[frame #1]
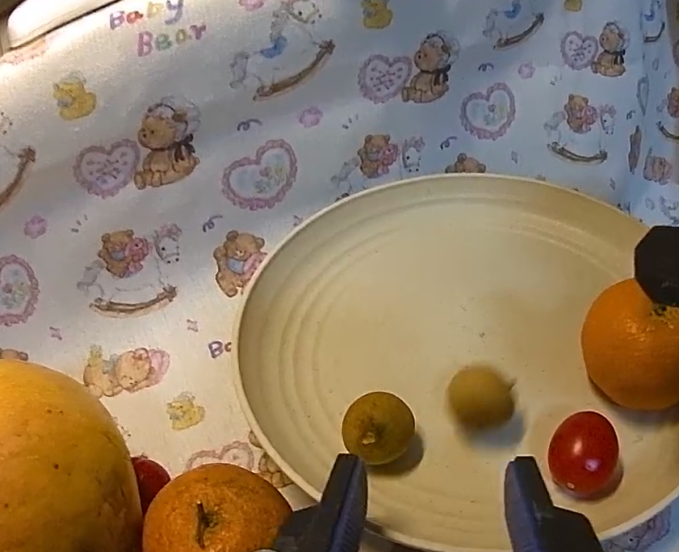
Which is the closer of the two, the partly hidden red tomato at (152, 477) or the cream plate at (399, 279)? the partly hidden red tomato
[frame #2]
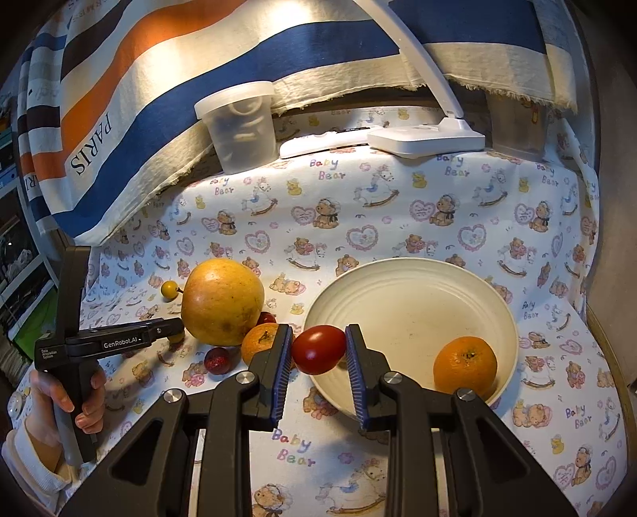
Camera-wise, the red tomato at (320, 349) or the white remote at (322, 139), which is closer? the red tomato
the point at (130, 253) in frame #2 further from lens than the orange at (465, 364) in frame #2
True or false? true
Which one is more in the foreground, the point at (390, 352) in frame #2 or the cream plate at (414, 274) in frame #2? the point at (390, 352) in frame #2
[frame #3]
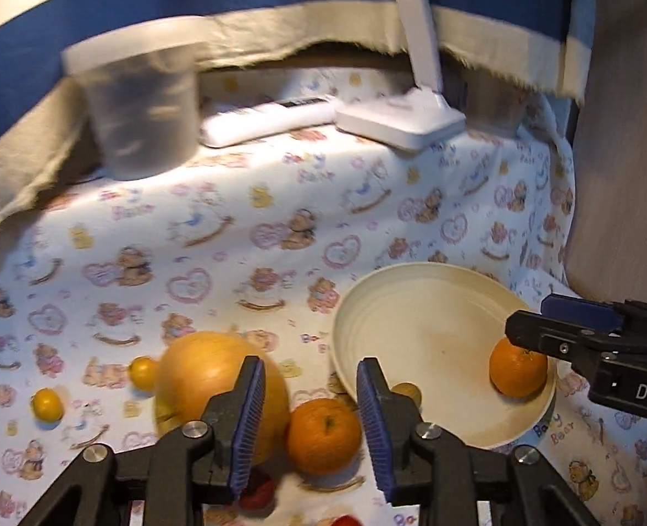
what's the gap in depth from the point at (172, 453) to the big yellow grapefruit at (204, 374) 8.6 cm
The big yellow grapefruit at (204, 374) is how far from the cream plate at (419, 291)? 22.6 cm
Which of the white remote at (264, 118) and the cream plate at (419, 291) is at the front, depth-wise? the white remote
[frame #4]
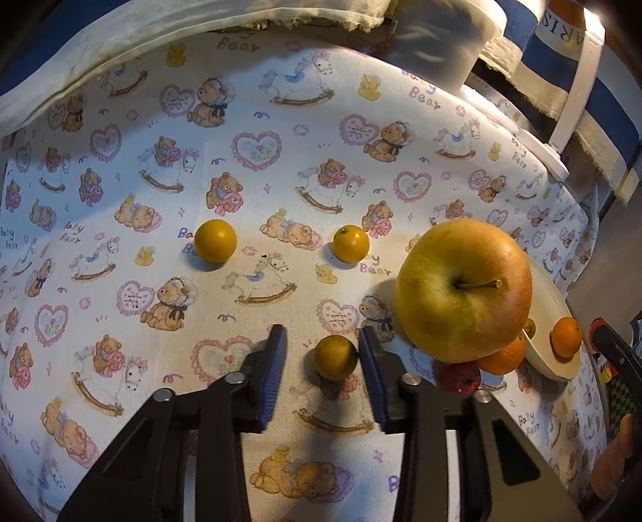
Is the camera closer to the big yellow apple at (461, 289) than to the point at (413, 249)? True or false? true
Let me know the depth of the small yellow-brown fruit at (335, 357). 11.5 cm
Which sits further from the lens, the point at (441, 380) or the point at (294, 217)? the point at (294, 217)
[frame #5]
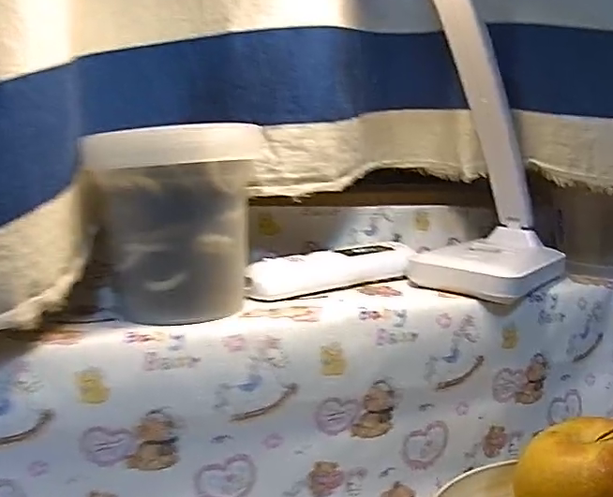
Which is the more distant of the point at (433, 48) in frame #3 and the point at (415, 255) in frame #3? the point at (415, 255) in frame #3
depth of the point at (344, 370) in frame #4 11.5 cm
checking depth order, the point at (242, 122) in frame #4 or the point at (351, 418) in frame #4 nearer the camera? the point at (351, 418) in frame #4
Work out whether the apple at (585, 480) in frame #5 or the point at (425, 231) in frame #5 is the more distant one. the point at (425, 231) in frame #5
